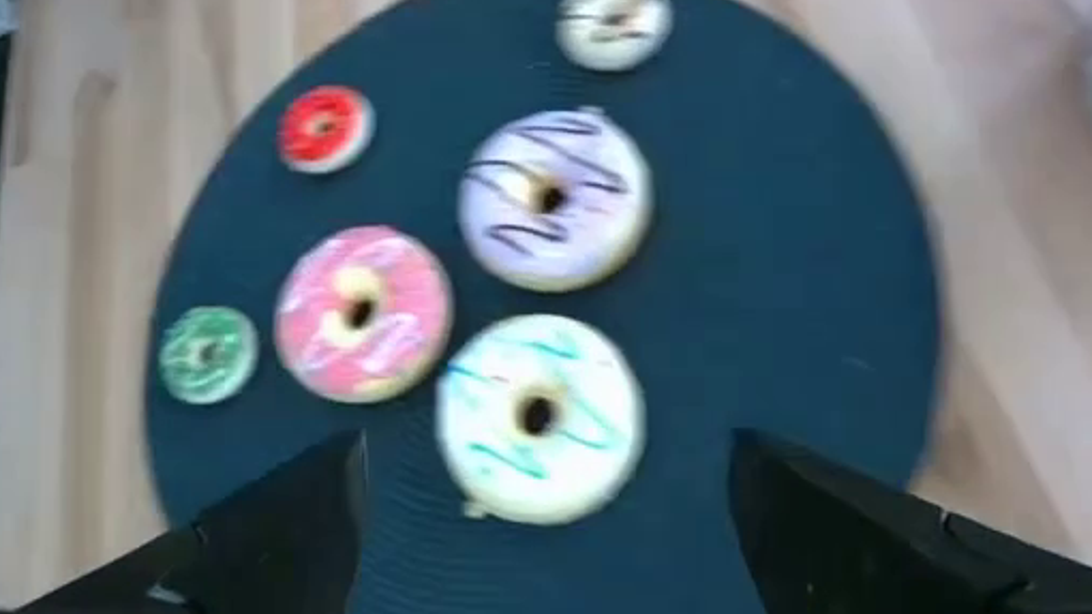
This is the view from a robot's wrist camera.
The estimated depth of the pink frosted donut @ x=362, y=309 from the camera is 32.2 centimeters.
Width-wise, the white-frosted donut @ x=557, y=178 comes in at 8.3 centimeters.
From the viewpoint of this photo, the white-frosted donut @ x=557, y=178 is 30.3 centimeters away.
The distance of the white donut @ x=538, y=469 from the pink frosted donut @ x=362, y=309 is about 11.6 centimeters.
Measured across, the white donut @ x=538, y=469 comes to 8.1 centimeters.
